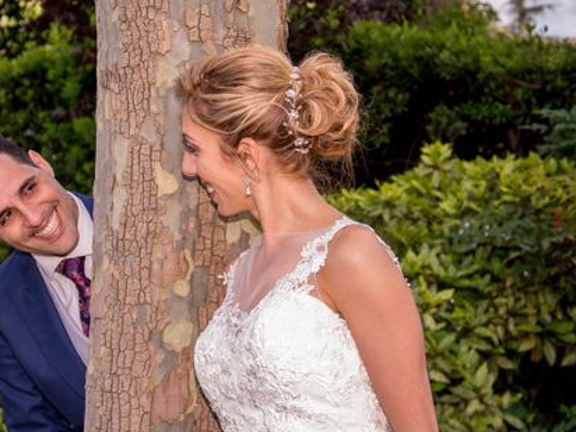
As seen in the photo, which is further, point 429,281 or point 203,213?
point 429,281

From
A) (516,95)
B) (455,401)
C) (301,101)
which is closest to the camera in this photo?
(301,101)

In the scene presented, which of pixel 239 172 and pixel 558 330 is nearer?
pixel 239 172

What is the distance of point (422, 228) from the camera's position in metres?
6.03

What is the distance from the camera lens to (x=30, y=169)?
12.6 ft

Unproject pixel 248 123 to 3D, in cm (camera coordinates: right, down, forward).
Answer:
(-9, -22, 285)

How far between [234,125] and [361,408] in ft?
2.42

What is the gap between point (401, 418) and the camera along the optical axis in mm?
2747

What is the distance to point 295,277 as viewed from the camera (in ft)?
9.29

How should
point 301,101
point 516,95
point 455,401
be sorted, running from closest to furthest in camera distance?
1. point 301,101
2. point 455,401
3. point 516,95

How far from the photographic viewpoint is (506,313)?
552 centimetres

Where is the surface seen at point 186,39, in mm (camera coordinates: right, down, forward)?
(-275, -478, 3238)

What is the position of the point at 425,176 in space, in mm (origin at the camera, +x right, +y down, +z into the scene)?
(745, -212, 6528)

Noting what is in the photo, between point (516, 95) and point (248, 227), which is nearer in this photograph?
point (248, 227)

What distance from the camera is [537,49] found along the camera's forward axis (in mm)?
8500

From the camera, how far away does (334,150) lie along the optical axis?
295cm

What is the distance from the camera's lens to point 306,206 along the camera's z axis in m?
2.99

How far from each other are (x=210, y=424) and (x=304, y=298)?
667mm

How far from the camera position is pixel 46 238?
12.7 ft

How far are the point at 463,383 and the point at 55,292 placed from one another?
6.54ft

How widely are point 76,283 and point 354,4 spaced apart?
674cm

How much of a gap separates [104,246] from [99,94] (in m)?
0.43

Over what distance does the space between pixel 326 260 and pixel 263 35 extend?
33.1 inches
